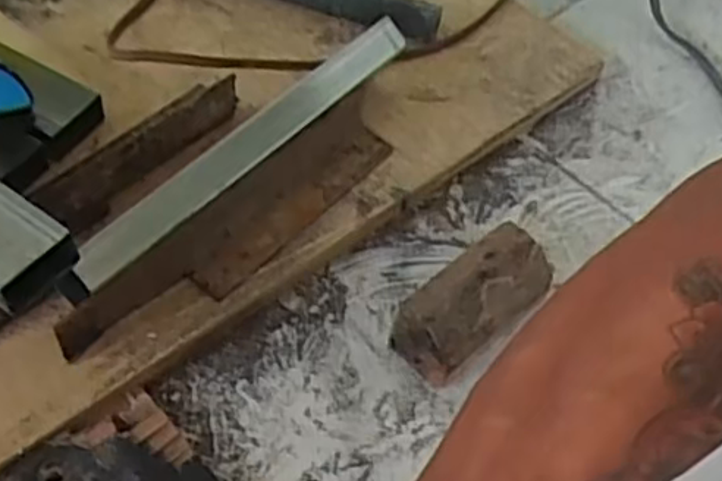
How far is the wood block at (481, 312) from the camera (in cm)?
52.6
